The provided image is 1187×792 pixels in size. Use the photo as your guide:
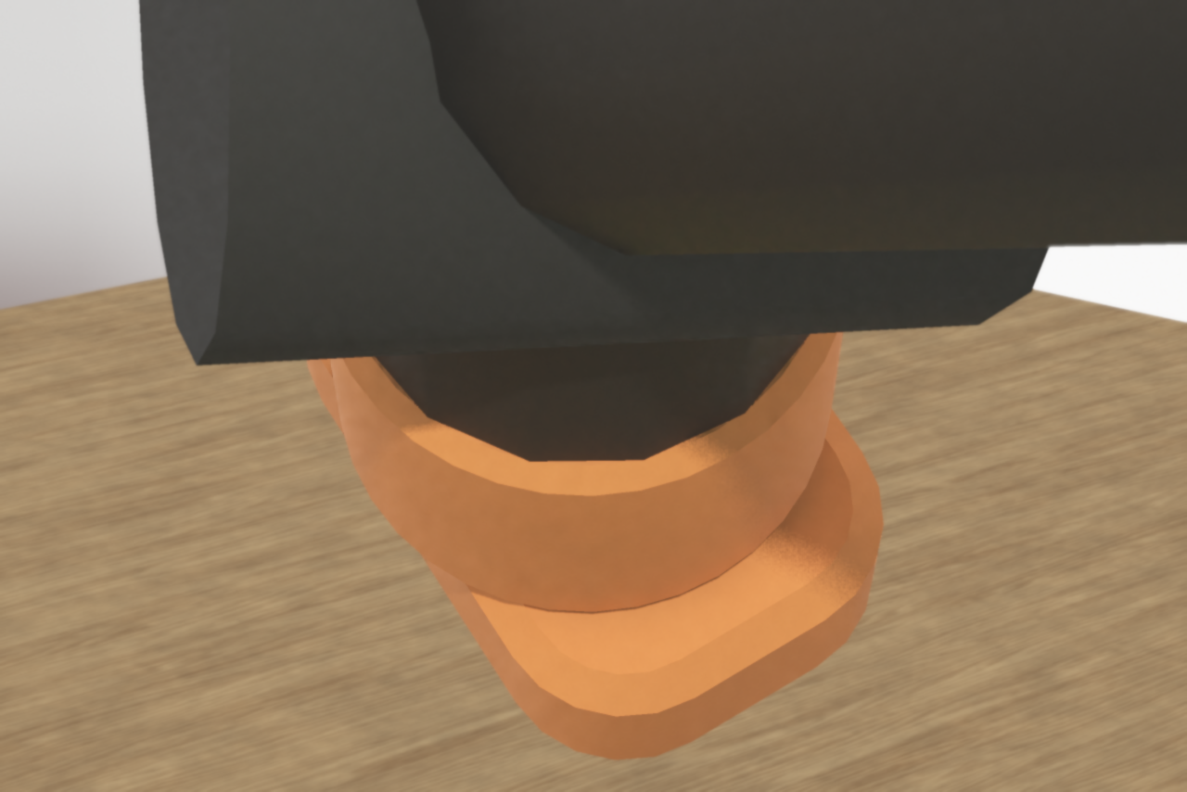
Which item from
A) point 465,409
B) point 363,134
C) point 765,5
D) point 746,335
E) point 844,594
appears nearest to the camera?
point 765,5

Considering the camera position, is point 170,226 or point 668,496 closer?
point 170,226

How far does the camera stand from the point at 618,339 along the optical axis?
410mm

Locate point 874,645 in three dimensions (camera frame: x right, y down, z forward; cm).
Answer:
(29.3, 25.9, 375.9)

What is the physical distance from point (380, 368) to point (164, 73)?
0.064 metres

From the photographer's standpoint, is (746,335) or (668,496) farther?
(668,496)

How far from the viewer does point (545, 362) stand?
1.417ft

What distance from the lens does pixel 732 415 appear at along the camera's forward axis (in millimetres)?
462

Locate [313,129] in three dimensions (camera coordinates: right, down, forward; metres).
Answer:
(-0.028, -0.027, 0.365)

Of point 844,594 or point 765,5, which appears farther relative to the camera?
point 844,594

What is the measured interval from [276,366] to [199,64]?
14.692 ft

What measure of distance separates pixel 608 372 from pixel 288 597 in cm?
348.5

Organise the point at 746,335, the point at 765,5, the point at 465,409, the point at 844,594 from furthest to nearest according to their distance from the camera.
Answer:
1. the point at 844,594
2. the point at 465,409
3. the point at 746,335
4. the point at 765,5

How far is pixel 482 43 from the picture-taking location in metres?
0.349

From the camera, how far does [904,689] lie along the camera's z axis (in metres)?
3.628

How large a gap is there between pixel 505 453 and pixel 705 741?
303.9 centimetres

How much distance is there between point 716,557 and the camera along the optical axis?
1.635 feet

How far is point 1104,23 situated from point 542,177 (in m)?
0.130

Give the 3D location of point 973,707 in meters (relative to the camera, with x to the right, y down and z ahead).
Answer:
(0.377, 0.309, 3.579)

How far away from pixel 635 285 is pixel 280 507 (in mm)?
3850

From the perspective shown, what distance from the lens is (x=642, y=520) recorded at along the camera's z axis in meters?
0.473

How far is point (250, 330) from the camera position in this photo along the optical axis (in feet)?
1.260

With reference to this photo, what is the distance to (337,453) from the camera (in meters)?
4.439
